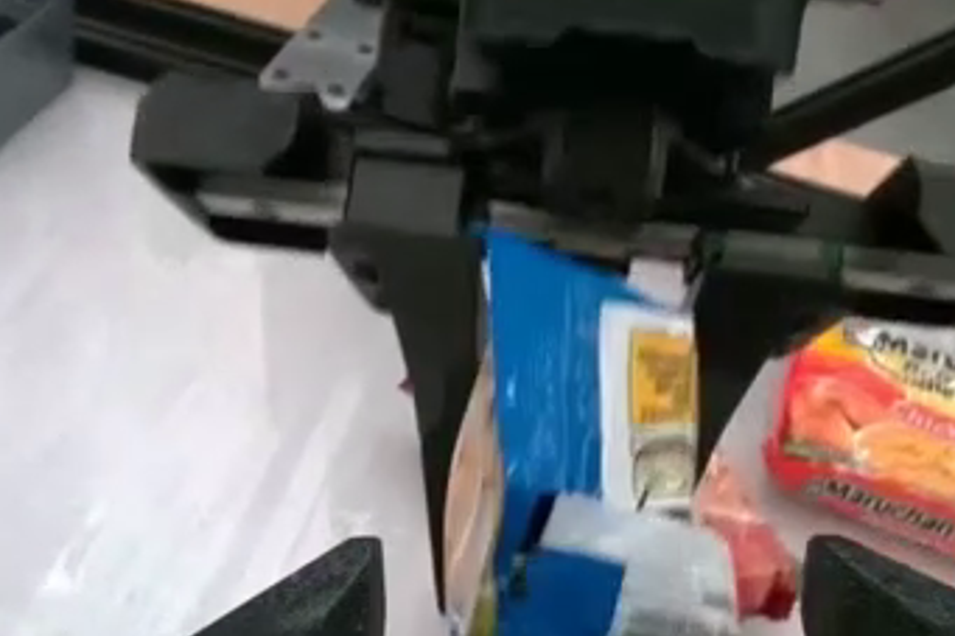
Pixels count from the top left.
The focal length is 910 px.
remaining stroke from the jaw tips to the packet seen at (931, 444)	25.7 cm.
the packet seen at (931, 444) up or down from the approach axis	Down.
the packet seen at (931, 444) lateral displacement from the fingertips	16.4 cm to the right.
